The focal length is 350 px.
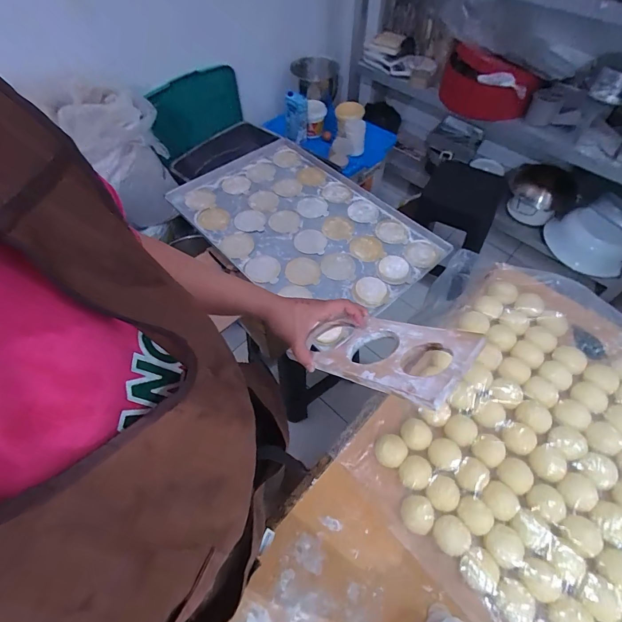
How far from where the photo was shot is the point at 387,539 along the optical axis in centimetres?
51.5

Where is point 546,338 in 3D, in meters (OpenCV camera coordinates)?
(0.457, 0.054, 0.687)

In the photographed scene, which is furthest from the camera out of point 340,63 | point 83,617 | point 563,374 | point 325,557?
point 340,63

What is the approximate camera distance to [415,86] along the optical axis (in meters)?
1.751

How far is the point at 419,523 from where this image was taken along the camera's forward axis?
0.509 m

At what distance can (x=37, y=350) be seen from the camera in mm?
190

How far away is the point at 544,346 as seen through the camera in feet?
2.240

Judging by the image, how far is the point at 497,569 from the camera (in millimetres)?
489

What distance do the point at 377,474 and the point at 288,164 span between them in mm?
843

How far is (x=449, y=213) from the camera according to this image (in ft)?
5.674

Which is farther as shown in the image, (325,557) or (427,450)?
(427,450)

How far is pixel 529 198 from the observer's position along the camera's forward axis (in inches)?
66.95

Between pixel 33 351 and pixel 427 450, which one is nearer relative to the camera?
pixel 33 351

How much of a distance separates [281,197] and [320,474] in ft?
2.196

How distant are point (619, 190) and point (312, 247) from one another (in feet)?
5.549

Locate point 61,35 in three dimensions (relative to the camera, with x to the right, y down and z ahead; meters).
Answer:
(-0.886, -0.979, 1.261)

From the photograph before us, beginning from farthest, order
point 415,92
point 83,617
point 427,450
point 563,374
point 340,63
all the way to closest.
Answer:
1. point 340,63
2. point 415,92
3. point 563,374
4. point 427,450
5. point 83,617

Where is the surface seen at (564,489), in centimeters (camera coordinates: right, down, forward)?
(39.5, 27.7, 55.1)

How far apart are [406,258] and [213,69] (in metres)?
1.474

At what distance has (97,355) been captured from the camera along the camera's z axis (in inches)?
8.38

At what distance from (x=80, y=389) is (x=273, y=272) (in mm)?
626

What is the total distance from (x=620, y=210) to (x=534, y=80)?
29.95 inches

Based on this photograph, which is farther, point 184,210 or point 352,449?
point 184,210
